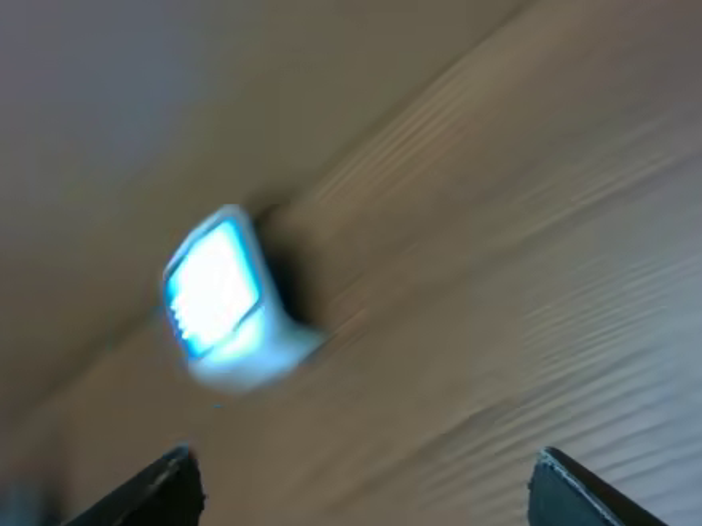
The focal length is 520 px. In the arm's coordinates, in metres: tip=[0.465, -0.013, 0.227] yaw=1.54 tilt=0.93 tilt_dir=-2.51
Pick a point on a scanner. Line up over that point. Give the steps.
Scanner: at (227, 303)
Where the gripper would land: (649, 441)
Error right in the image: about -0.280 m
Error up in the image: about 0.100 m
Image right, in the arm's axes = (cos(yaw), sin(yaw)) = (cos(1.54), sin(1.54)) = (0.031, 1.000)
Image up, in the arm's axes = (-sin(yaw), cos(yaw)) = (-1.000, 0.031)
Move = error right * image right + error up * image up = -0.280 * (0.031, 1.000) + 0.100 * (-1.000, 0.031) = (-0.109, -0.277) m
Goal = tip + move = (0.465, -0.013) + (-0.109, -0.277) = (0.356, -0.290) m
Distance to move = sqrt((-0.109)^2 + (-0.277)^2) = 0.298 m
Lined up to begin with (within 0.02 m)? 0.298 >= 0.02, so no
